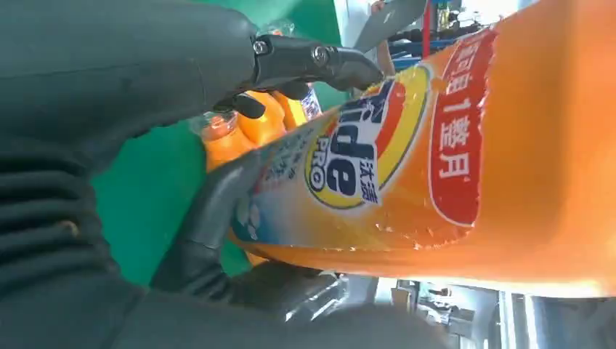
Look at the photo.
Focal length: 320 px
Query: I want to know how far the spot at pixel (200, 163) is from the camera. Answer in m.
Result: 0.422 metres.
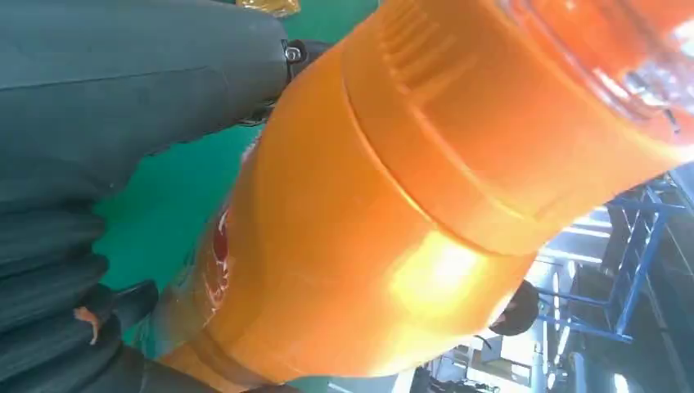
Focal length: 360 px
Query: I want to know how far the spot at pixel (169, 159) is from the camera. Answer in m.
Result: 0.383 metres.
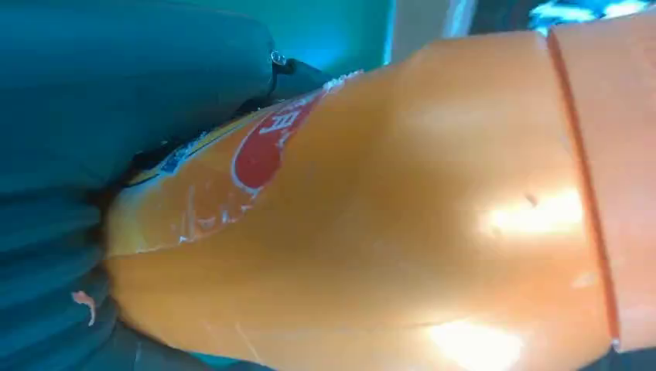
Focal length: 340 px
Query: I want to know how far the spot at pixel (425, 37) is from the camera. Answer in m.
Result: 0.802 metres.
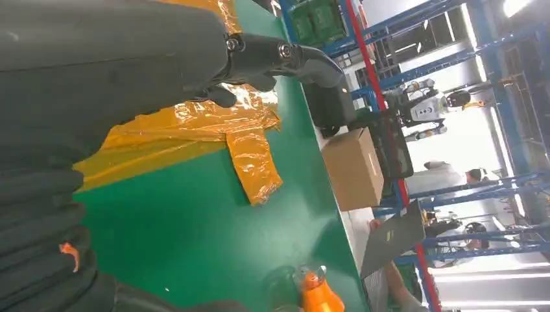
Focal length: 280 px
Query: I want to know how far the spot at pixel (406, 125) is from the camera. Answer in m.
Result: 3.621 metres.
